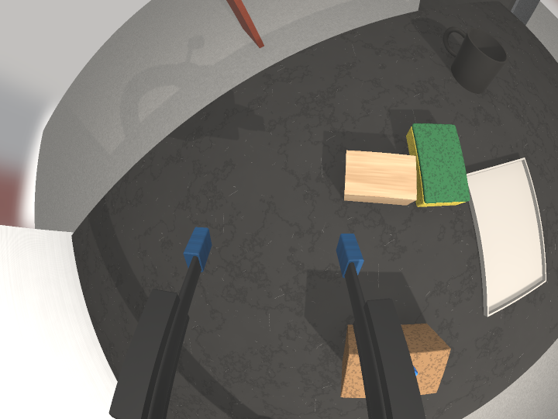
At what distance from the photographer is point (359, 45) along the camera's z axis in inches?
12.30

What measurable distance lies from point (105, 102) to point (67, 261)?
7.723 feet

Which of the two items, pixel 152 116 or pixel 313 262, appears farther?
pixel 152 116

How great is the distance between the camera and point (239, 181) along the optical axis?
33.8cm

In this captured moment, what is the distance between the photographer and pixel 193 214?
0.354 metres

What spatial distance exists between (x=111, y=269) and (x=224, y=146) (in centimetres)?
38.6

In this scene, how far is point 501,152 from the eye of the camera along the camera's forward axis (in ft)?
0.743

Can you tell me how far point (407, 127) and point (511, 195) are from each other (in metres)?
0.208

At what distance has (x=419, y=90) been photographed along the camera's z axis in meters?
0.276

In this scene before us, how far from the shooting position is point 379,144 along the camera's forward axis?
0.941 feet

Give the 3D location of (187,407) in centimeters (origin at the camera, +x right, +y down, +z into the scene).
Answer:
(-19.5, 42.0, 31.6)

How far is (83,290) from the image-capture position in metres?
0.444

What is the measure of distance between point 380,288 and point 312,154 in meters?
0.208

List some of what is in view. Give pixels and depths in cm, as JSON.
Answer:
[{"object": "sponge", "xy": [438, 164], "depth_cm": 22.7}, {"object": "box", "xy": [421, 353], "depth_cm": 16.5}, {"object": "tray", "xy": [507, 233], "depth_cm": 21.1}, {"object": "block", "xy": [380, 178], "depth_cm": 24.0}]

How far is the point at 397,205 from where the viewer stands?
271mm

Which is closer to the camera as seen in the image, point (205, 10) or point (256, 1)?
point (256, 1)

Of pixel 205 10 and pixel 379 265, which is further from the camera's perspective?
pixel 205 10

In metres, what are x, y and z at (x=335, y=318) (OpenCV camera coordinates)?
(0.076, 0.148, 0.275)
